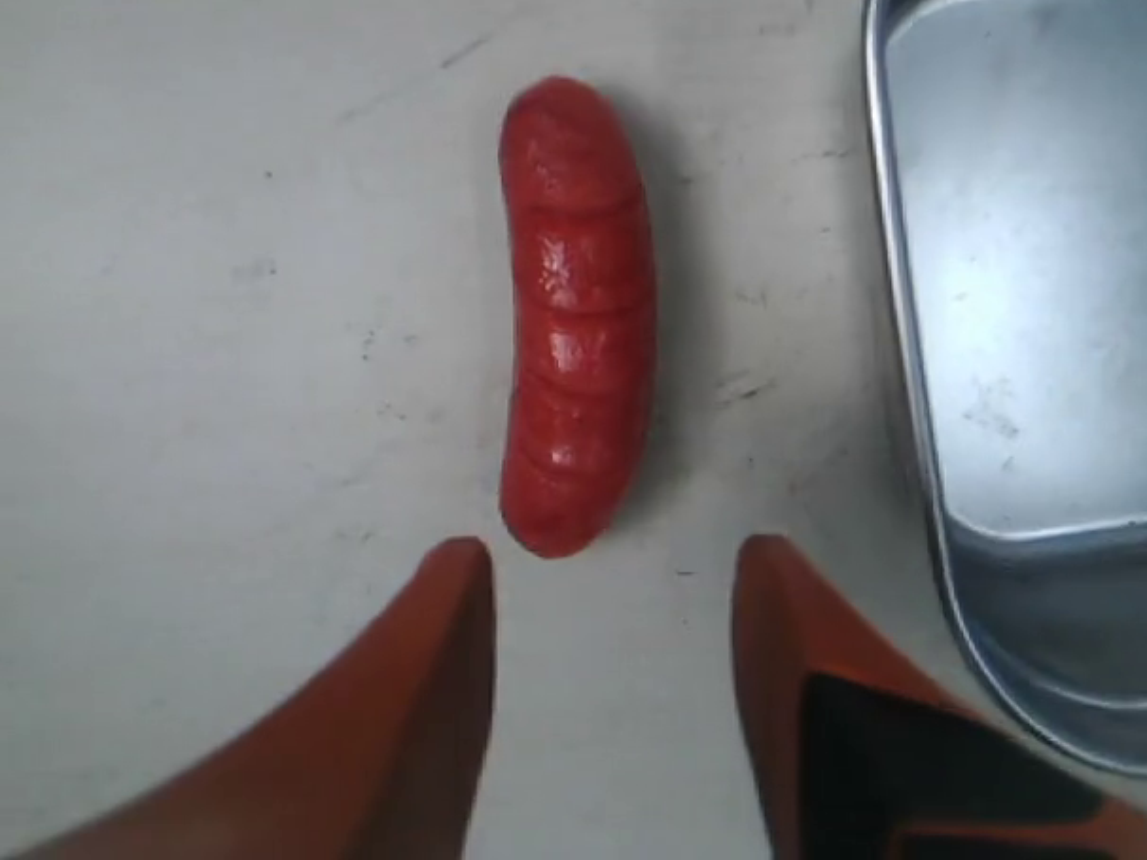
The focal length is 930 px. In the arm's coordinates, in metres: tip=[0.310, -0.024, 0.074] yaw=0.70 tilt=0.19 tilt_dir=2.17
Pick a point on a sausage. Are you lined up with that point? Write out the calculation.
Sausage: at (570, 173)
Spot straight below the gripper: (604, 479)
Error right in the picture ≈ -0.006 m
Error up in the picture ≈ 0.058 m
Picture right, in the arm's axes = (cos(yaw), sin(yaw)) = (cos(0.70), sin(0.70)) = (0.765, 0.644)
Picture up, in the arm's axes = (-sin(yaw), cos(yaw)) = (-0.644, 0.765)
Move = error right × picture right + error up × picture up = -0.006 × (0.765, 0.644) + 0.058 × (-0.644, 0.765) = (-0.042, 0.041) m
Target = tip + move = (0.310, -0.024) + (-0.042, 0.041) = (0.268, 0.017) m
Distance to move = √((-0.042)² + 0.041²) = 0.059 m
Lined up (within 0.02 m)? 0.059 ≥ 0.02, so no
